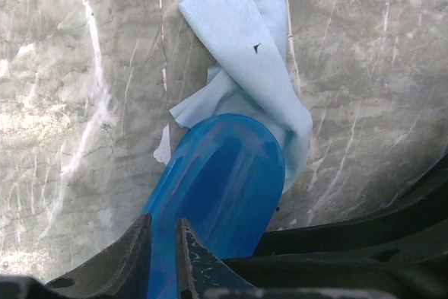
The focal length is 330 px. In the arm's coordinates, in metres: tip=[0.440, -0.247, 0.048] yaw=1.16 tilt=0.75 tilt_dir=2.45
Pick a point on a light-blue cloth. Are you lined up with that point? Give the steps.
Light-blue cloth: pixel (239, 26)
Spot straight below the gripper: (163, 221)
Gap right in the picture ~ 0.043 m
Gap up in the picture ~ 0.094 m
Picture right, in the arm's axes = (cos(yaw), sin(yaw)) = (cos(1.16), sin(1.16)) = (0.399, 0.917)
Picture up, in the arm's axes = (-sin(yaw), cos(yaw)) = (-0.917, 0.399)
Move = gap right * picture right + gap up * picture up = 0.043 * (0.399, 0.917) + 0.094 * (-0.917, 0.399) = (-0.069, 0.077) m
New position = tip + move = (0.440, -0.247) + (-0.069, 0.077) = (0.371, -0.170) m
Distance to move = sqrt((-0.069)**2 + 0.077**2) = 0.103 m
Lined up (within 0.02 m)? 0.103 >= 0.02, so no
